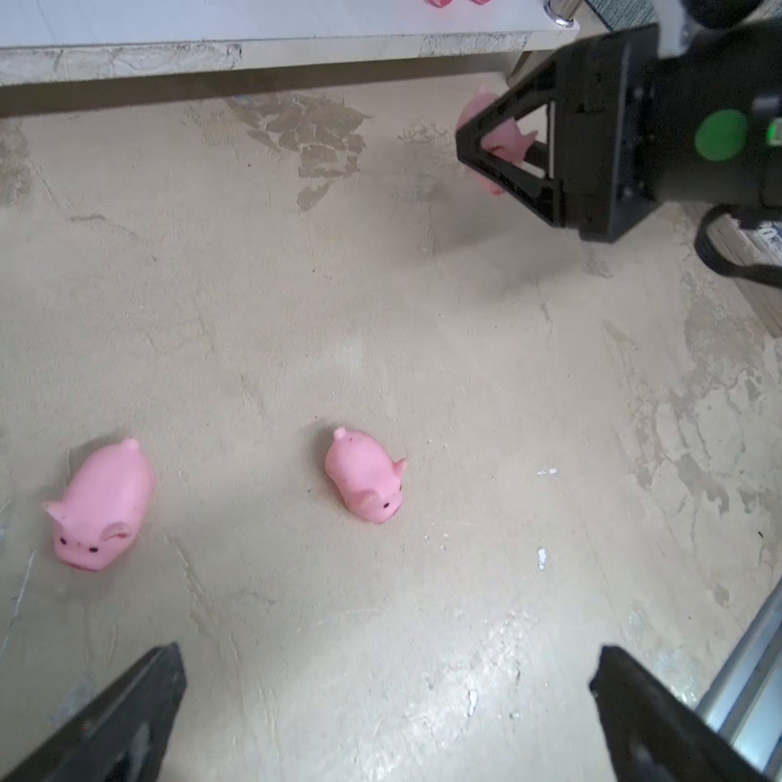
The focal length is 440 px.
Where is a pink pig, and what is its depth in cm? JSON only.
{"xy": [98, 514], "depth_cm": 17.2}
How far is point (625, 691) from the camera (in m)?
0.078
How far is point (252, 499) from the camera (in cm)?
21.6
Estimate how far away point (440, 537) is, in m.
0.240
